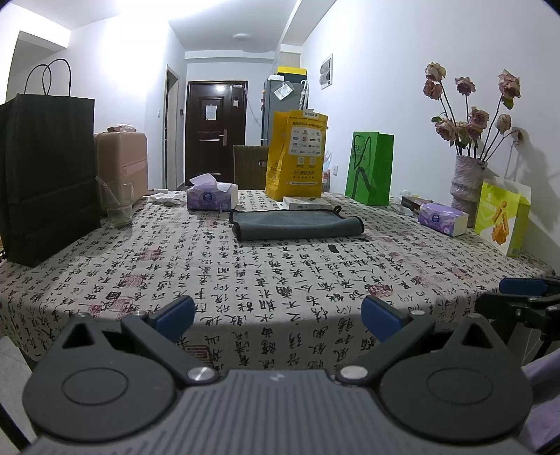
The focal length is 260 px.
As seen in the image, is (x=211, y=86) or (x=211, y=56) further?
(x=211, y=86)

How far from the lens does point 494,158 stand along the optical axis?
64.2 cm

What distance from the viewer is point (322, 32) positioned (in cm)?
236.1

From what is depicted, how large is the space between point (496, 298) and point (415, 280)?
273 mm

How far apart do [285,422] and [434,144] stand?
4.257 ft

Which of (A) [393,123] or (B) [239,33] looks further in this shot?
(B) [239,33]

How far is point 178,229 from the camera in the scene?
0.568 metres

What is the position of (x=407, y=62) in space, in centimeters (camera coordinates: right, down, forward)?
(71.2, -94.3, 108.5)

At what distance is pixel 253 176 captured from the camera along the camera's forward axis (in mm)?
1525

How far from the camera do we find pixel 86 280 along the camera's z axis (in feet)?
1.079

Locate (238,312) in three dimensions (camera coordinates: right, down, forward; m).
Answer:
(-0.049, 0.097, 0.308)

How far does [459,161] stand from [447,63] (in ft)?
1.796

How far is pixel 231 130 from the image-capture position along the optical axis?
4.659 m

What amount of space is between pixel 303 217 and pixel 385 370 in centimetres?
60.1

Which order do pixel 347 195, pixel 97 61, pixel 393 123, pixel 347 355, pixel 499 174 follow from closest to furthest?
pixel 347 355
pixel 499 174
pixel 347 195
pixel 393 123
pixel 97 61

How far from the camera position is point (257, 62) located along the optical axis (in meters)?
4.265

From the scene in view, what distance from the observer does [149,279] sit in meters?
0.361

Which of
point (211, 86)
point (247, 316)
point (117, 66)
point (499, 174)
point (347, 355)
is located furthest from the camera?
point (211, 86)

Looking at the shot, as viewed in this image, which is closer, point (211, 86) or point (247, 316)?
point (247, 316)

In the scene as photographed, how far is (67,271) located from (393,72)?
5.672 ft

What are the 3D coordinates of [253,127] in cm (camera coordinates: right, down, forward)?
(-46.9, -200.5, 466.6)

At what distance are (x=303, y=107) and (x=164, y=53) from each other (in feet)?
7.038
